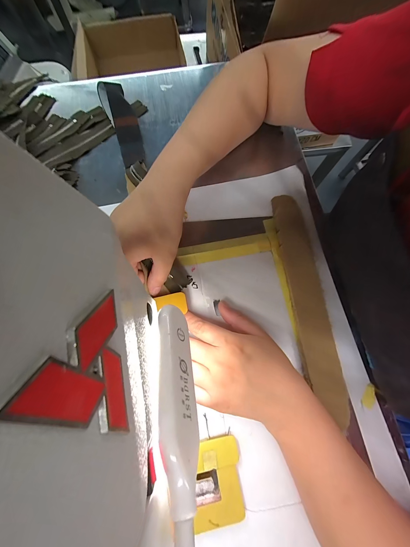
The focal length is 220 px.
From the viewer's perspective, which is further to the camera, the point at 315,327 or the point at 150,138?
the point at 150,138

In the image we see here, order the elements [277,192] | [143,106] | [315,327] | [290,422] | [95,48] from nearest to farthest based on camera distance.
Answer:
[290,422] < [315,327] < [277,192] < [143,106] < [95,48]

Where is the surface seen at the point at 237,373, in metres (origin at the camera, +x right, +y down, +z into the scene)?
(0.029, 0.089, 0.193)

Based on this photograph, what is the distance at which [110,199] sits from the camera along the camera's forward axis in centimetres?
28.5

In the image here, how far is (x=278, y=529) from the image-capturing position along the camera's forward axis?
20.7cm

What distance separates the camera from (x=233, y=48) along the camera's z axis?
1.644 ft

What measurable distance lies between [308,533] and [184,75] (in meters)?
0.595

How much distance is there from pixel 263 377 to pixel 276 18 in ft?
1.572

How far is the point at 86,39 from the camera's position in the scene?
0.620m

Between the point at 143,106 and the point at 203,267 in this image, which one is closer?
the point at 203,267

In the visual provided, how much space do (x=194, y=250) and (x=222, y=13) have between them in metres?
0.566

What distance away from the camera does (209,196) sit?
290 mm

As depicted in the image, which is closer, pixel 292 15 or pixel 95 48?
pixel 292 15

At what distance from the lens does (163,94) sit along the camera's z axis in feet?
1.090

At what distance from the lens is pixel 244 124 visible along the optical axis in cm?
27.7

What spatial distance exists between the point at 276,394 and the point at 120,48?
0.988m

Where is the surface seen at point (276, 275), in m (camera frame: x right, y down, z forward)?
(0.089, 0.002, 0.266)

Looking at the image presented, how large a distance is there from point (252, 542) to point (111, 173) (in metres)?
0.436

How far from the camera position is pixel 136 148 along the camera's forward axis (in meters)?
0.303

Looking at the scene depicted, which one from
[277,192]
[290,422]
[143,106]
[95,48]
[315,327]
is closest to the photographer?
[290,422]

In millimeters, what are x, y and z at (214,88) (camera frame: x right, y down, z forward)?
(10, -203, 238)

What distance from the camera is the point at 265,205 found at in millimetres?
289

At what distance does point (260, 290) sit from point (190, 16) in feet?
8.176
